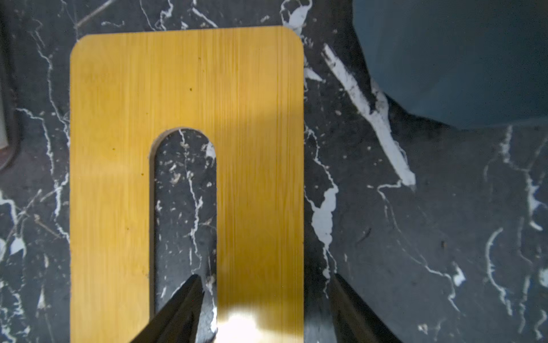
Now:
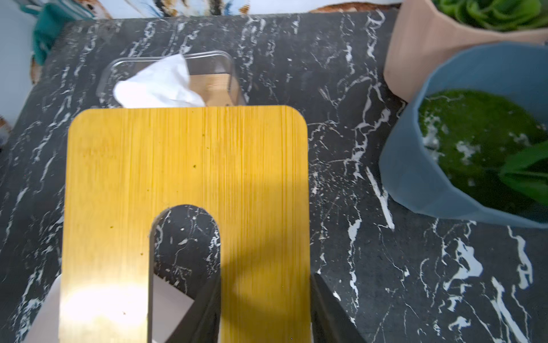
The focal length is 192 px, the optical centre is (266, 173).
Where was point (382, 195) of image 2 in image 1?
[374, 108]
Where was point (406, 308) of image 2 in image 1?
out of view
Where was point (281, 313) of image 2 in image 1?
moved
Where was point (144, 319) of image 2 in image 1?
moved
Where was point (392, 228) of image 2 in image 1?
[411, 184]
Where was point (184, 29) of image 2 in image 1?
out of view
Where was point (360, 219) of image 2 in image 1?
[333, 185]
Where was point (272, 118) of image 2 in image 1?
moved
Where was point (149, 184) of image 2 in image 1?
moved
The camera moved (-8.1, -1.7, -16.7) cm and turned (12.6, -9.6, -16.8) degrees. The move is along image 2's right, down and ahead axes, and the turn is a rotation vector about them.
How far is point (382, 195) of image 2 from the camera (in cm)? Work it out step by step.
Same point in image 1: (374, 108)
Lens distortion: small
Corrected for the turn = (374, 108) rotated by (-12.6, 9.6, 16.8) degrees = (426, 188)
Disparity in x = 426 - 382 = 44 px
Pixels from centre = 426 - 266 = 160 px
Depth = (focal length * move right - pixels from centre * move ahead) / disparity = (192 * (-8.1) - 160 * (-16.7)) / 44 = (-1555.2 - (-2672)) / 44 = 1116.8 / 44 = 25.4 cm
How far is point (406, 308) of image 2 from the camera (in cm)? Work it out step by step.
Same point in image 1: out of view, so can't triangulate
Depth by eye ≈ 22.6 cm
